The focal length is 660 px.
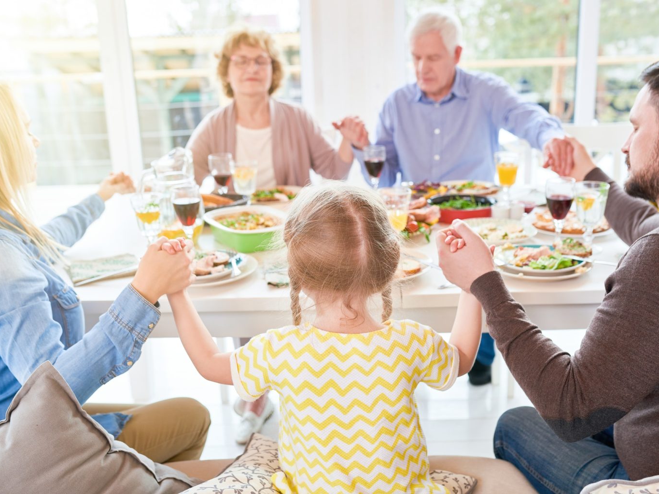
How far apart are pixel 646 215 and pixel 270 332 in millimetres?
1032

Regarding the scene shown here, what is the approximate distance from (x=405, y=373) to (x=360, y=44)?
10.3ft

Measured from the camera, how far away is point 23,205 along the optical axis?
1.35 meters

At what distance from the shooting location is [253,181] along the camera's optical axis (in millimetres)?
2267

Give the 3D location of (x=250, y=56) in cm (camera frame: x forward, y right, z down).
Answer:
(275, -33, -79)

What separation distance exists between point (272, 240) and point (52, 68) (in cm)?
313

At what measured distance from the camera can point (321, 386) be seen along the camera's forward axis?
1.06 meters

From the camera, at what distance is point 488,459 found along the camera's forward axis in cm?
133

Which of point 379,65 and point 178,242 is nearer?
point 178,242

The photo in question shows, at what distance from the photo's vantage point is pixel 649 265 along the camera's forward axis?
979 mm

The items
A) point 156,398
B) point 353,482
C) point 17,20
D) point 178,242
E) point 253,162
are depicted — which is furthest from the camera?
point 17,20

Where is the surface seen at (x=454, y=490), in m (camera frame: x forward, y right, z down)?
(1.17, 0.22, 0.44)

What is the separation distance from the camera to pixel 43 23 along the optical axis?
12.9 feet

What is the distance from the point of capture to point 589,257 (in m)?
1.61

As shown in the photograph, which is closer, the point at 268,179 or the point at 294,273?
the point at 294,273

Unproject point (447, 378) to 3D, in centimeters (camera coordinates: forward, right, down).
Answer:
(114, 20, 23)

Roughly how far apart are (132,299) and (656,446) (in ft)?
3.07

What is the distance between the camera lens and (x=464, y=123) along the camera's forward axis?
305cm

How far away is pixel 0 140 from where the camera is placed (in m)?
1.28

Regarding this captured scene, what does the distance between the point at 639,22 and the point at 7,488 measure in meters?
4.14

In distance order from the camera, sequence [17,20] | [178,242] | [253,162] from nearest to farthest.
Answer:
1. [178,242]
2. [253,162]
3. [17,20]

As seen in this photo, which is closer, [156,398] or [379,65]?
[156,398]

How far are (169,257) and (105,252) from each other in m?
0.67
